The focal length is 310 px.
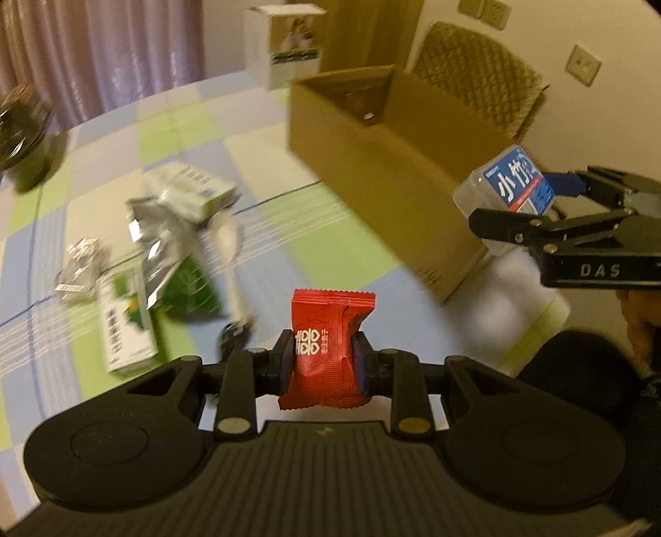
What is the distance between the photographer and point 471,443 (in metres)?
0.051

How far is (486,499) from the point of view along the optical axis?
1.42 inches

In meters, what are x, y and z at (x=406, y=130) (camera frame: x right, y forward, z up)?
(0.146, 0.508, 0.241)

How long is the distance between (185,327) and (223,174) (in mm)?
236

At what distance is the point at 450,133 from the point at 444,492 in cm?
50.2

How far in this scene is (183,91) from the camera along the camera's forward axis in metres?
0.564

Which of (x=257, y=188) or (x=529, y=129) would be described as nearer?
(x=257, y=188)

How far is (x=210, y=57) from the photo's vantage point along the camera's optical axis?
3.617 ft

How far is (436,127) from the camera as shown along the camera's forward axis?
453 millimetres

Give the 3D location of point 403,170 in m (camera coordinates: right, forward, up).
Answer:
(0.077, 0.289, 0.092)

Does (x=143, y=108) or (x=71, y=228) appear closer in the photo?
(x=71, y=228)

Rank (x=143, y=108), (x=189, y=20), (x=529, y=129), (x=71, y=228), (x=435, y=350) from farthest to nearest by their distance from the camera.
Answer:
(x=189, y=20), (x=529, y=129), (x=143, y=108), (x=71, y=228), (x=435, y=350)

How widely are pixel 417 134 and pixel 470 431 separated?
0.529 metres

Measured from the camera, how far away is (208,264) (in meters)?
0.337

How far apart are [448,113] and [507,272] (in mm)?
260

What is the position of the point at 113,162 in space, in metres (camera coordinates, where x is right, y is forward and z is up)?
(-0.362, 0.417, 0.173)

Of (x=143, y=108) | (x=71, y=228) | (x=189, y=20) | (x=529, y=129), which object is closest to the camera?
(x=71, y=228)

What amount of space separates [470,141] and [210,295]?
1.380 feet

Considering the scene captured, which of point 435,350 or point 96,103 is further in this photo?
point 96,103

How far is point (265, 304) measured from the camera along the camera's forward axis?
32.0 cm

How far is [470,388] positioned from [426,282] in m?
0.281

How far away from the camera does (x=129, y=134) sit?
0.462 metres

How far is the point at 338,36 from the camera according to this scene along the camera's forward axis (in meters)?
0.695
